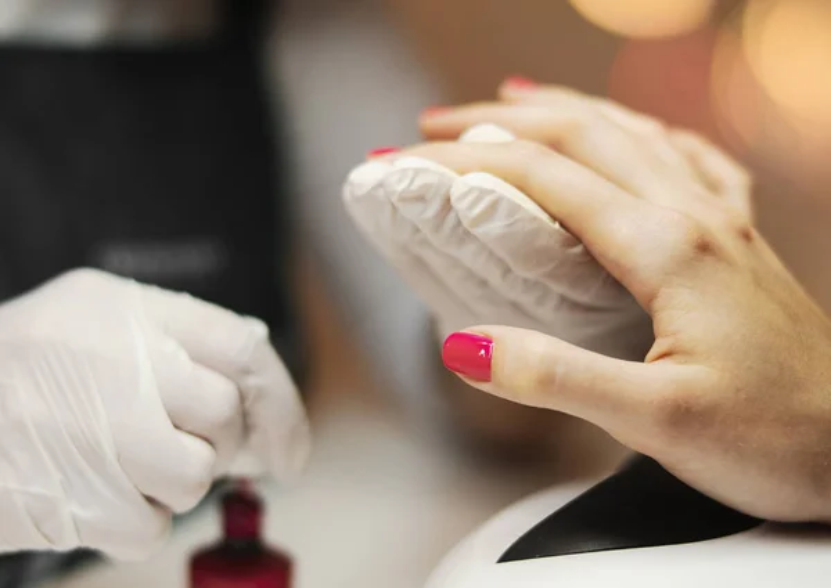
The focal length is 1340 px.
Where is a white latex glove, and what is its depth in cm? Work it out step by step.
Pixel: (490, 255)
Edges: (349, 175), (648, 343)
Size in the image = sqrt((648 - 349)^2 + (343 - 175)^2) = 343 px
True size ≈ 10.5 cm
Depth = focal length * true size / size in the image = 1340 * 10.5 / 343 = 41.0 cm
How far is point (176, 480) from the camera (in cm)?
39.0
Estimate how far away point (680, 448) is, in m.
0.372
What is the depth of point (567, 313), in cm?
42.4
